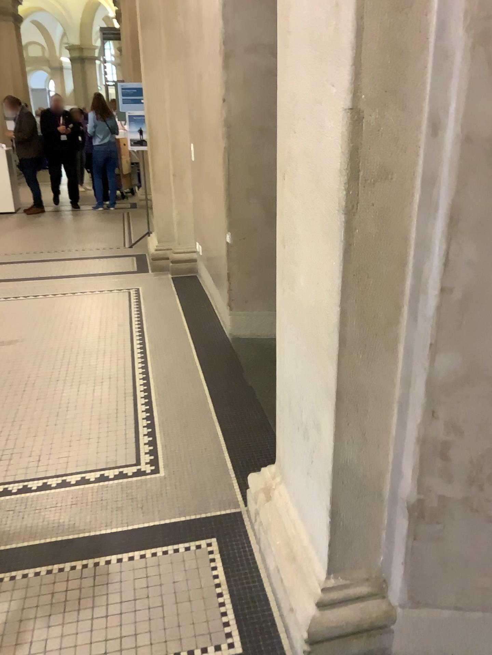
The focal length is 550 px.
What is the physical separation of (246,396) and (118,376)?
0.82 m

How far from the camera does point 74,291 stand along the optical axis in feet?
16.3

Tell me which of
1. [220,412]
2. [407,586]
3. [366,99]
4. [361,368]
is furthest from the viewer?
[220,412]

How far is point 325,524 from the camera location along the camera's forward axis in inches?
59.1

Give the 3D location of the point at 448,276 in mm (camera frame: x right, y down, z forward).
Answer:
(430, -105, 1168)

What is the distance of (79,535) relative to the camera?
6.76ft

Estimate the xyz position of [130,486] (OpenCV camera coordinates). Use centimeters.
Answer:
(-50, 69, 235)

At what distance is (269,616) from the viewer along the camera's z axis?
5.65ft

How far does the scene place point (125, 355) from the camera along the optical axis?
11.8ft

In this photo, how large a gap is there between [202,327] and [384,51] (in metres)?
3.06

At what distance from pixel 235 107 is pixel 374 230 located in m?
2.46

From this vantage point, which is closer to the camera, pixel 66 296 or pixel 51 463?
pixel 51 463

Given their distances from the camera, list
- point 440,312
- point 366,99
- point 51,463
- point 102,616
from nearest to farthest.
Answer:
point 366,99 < point 440,312 < point 102,616 < point 51,463

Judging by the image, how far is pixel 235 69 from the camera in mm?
3268

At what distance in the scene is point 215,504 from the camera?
7.31 ft

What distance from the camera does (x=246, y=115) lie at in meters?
3.37

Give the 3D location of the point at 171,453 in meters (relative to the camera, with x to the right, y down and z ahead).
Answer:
(-0.35, 0.60, 2.57)

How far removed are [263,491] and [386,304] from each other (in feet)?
3.26

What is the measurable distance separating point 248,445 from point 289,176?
1.50m

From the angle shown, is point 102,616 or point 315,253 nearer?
point 315,253

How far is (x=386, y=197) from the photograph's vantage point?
46.5 inches

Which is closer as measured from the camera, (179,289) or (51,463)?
(51,463)

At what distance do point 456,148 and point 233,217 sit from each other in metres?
2.63
